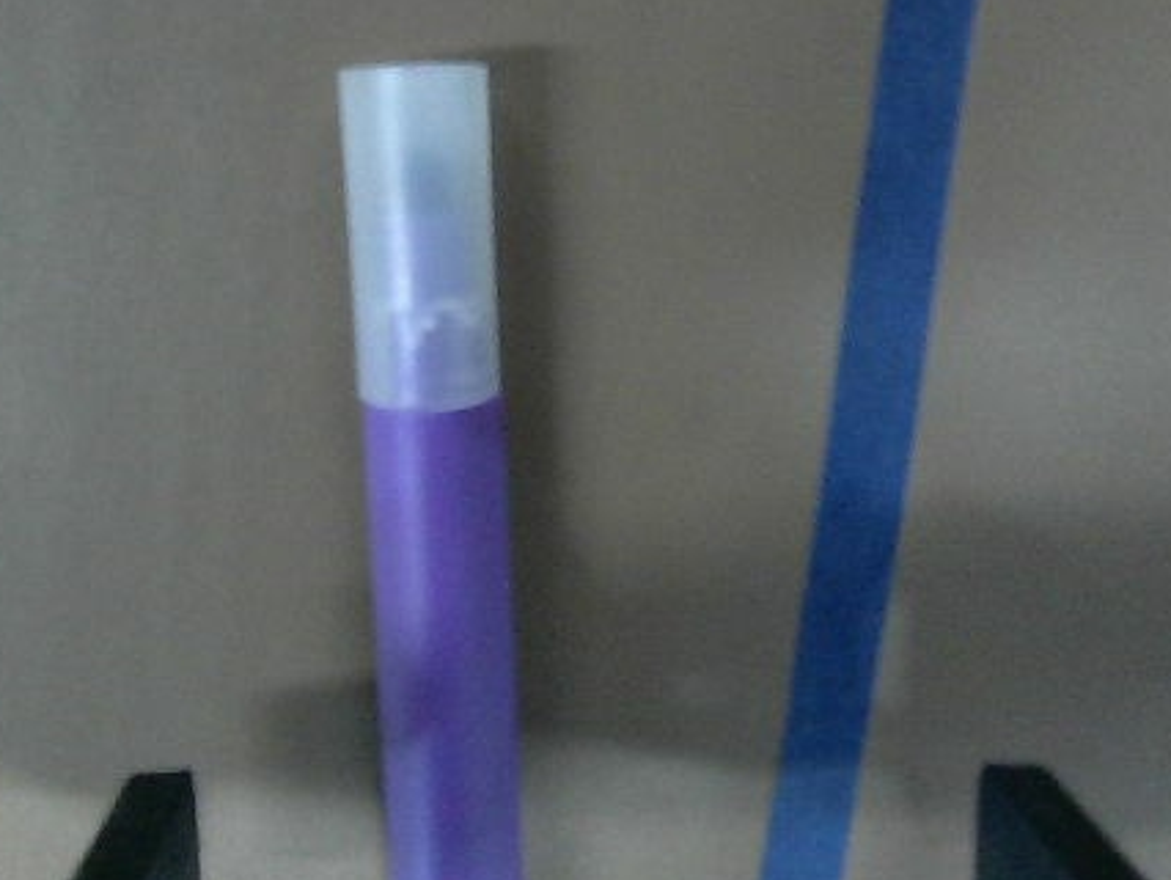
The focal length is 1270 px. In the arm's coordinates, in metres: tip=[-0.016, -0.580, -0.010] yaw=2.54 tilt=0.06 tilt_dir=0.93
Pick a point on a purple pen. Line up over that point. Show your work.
Purple pen: pixel (416, 130)
Where the gripper would land: (591, 787)
Error right in the image ≈ -0.020 m
Error up in the image ≈ 0.082 m
Image right, in the arm's axes = (cos(yaw), sin(yaw)) = (cos(2.54), sin(2.54)) = (-0.824, 0.566)
Image up, in the arm's axes = (-sin(yaw), cos(yaw)) = (-0.566, -0.824)
Move = error right × image right + error up × image up = -0.020 × (-0.824, 0.566) + 0.082 × (-0.566, -0.824) = (-0.030, -0.079) m
Target = tip + move = (-0.016, -0.580) + (-0.030, -0.079) = (-0.046, -0.659) m
Length of the move = √((-0.030)² + (-0.079)²) = 0.085 m
Lined up to begin with (within 0.02 m)? 0.085 ≥ 0.02, so no
